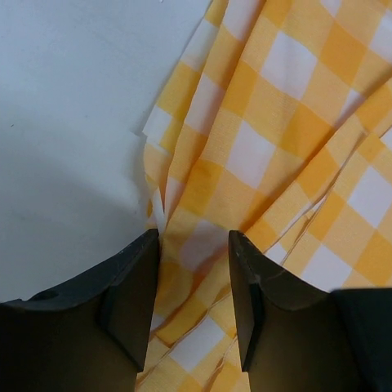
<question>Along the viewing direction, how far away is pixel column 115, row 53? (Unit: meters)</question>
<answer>0.148 m.</answer>
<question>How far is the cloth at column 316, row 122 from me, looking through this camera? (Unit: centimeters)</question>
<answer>16.4 cm.</answer>
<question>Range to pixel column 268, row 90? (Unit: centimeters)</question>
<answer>15.6 cm.</answer>
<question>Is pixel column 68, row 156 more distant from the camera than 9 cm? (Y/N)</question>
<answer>Y.</answer>
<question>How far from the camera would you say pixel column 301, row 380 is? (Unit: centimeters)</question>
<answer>5.0 cm.</answer>
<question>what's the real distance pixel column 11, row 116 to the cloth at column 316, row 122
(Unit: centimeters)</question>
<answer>14.3 cm.</answer>
